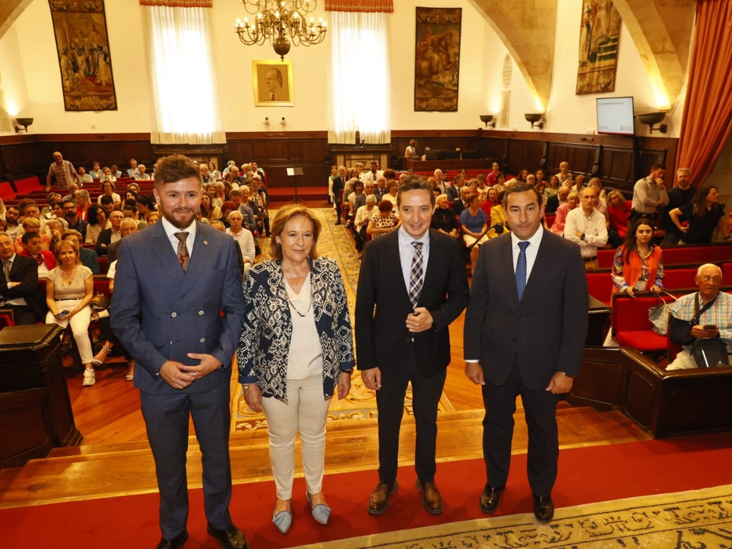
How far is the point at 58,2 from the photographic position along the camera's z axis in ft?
48.4

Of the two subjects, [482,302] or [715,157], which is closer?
[482,302]

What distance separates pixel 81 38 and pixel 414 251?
1719 centimetres

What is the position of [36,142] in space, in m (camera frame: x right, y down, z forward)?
(-10.18, -4.07, 15.56)

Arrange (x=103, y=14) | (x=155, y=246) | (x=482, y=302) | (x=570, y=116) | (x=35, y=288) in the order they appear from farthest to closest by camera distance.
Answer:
(x=103, y=14), (x=570, y=116), (x=35, y=288), (x=482, y=302), (x=155, y=246)

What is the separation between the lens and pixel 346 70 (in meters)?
16.7

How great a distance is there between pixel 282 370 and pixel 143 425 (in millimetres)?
2586

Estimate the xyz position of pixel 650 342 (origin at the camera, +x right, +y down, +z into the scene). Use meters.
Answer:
(2.44, 0.58, 4.39)

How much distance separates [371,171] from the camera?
42.6 feet

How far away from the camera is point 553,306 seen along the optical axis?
89.6 inches

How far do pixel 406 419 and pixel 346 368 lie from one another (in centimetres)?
151

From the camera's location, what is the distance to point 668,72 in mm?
8693

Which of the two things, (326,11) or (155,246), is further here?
(326,11)

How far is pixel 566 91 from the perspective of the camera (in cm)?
1222

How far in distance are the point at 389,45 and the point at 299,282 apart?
638 inches

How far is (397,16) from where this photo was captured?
16.5 m

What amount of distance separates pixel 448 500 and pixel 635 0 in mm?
9119

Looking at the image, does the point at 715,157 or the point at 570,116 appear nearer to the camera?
the point at 715,157

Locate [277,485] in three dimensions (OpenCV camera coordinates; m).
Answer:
(-0.42, 0.99, 2.37)

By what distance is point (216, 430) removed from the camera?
2177 mm

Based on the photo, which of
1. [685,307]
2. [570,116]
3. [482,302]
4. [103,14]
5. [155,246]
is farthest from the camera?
[103,14]

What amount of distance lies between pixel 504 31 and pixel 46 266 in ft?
37.4

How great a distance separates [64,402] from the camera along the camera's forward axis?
3581 mm
